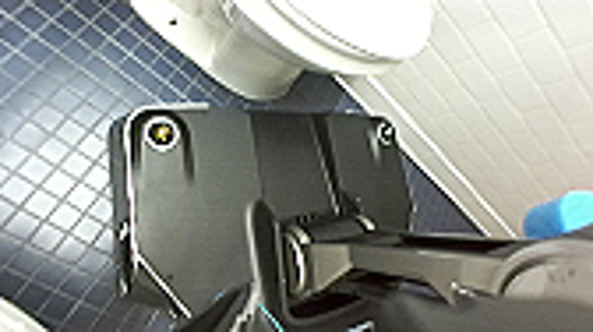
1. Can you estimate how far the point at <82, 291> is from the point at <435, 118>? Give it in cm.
I'd say 110.9 cm.
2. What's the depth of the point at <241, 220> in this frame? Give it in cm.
Roughly 58.5 cm.
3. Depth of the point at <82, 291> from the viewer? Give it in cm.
Depth: 68.3 cm.
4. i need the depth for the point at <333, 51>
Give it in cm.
Depth: 54.1 cm.
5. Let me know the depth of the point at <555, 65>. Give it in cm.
Its depth is about 73.7 cm.
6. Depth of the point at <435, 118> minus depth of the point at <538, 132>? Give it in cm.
15.9 cm behind.
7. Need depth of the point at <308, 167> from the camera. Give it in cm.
It's roughly 74.6 cm from the lens.
